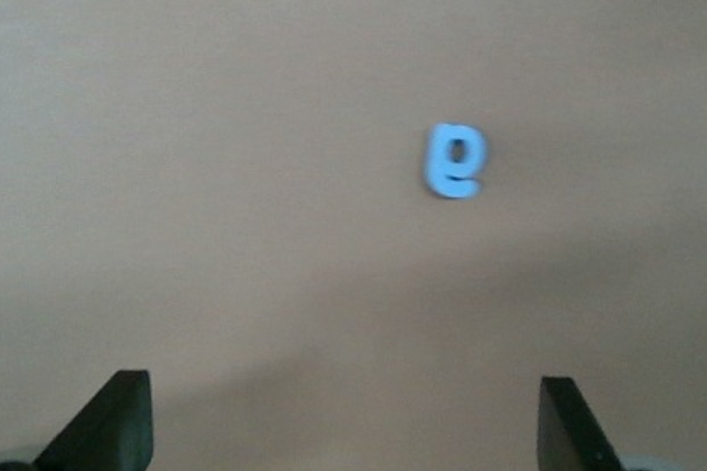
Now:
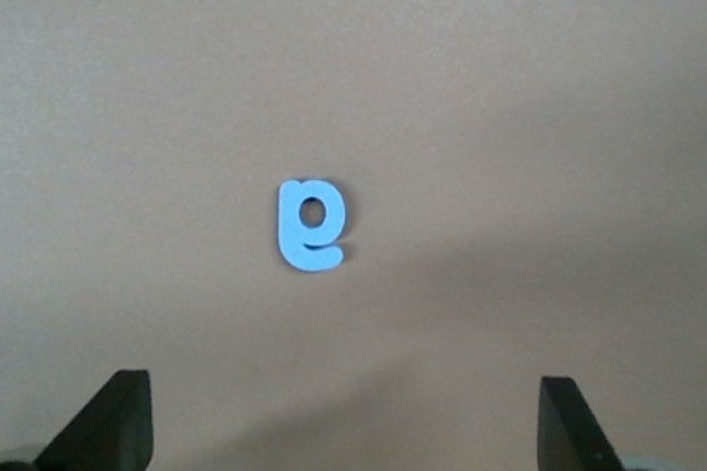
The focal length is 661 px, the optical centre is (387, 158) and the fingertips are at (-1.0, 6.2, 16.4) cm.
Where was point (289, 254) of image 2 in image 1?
[433, 182]
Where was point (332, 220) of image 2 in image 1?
[473, 158]
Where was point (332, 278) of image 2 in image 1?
[463, 205]
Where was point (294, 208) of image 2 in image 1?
[441, 146]
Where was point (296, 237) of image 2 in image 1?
[440, 169]
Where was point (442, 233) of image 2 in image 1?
[555, 179]
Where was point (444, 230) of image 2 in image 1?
[556, 177]
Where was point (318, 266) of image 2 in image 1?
[457, 193]
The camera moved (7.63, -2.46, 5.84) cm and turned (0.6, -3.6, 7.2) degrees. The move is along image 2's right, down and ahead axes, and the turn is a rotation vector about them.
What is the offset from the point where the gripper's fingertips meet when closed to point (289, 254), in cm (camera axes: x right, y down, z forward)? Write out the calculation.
Match in image 1: (433, 182)
Lens distortion: small
With the camera's turn undone = (433, 182) rotated by (-0.6, 3.6, -7.2) degrees = (478, 180)
Parallax in x = 478 - 289 = 189 px
Pixels from centre = 478 - 387 = 91 px
Depth = (focal length × move right - pixels from centre × move ahead) / parallax = (661 × 7.63 - 91 × 5.84) / 189 = (5043.43 - 531.44) / 189 = 4511.99 / 189 = 23.9 cm
Right of the camera = (x - centre x) × depth / focal length = (289 - 387) × 23.9 / 661 = -3.5 cm
Down from the camera = (y - centre y) × depth / focal length = (254 - 158) × 23.9 / 661 = 3.5 cm
Offset = (right, down, depth) - fingertips = (-3.5, 3.5, 23.9) - (-1.0, 6.2, 16.4) = (-2.5, -2.7, 7.5) cm
Between the fingers? no
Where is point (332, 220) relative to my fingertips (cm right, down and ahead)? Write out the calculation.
Match in image 1: (473, 158)
Lens distortion: small
With the camera's turn undone = (473, 158) rotated by (-0.6, 3.6, -7.2) degrees = (515, 151)
Parallax in x = 515 - 332 = 183 px
Pixels from centre = 515 - 387 = 128 px
Depth = (focal length × move right - pixels from centre × move ahead) / parallax = (661 × 7.63 - 128 × 5.84) / 183 = (5043.43 - 747.52) / 183 = 4295.91 / 183 = 23.5 cm
Right of the camera = (x - centre x) × depth / focal length = (332 - 387) × 23.5 / 661 = -2.0 cm
Down from the camera = (y - centre y) × depth / focal length = (220 - 158) × 23.5 / 661 = 2.2 cm
Offset = (right, down, depth) - fingertips = (-2.0, 2.2, 23.5) - (-1.0, 6.2, 16.4) = (-1.0, -4.0, 7.1) cm
Between the fingers? no
